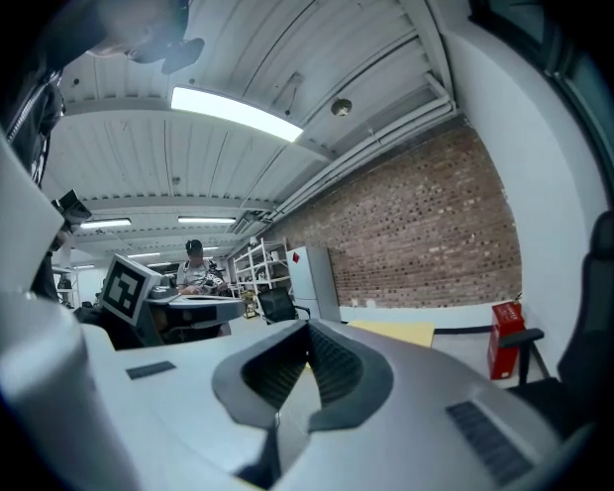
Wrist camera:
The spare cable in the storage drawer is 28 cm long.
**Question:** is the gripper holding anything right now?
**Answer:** No, the gripper doesn't appear to be holding anything.

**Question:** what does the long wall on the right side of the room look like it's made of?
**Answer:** It looks like it's made of brick.

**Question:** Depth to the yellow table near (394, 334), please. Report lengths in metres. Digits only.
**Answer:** 0.72

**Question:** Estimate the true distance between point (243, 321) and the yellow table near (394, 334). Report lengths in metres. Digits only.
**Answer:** 4.17

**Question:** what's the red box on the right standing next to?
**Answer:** a black chair

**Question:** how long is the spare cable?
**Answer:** 28 cm

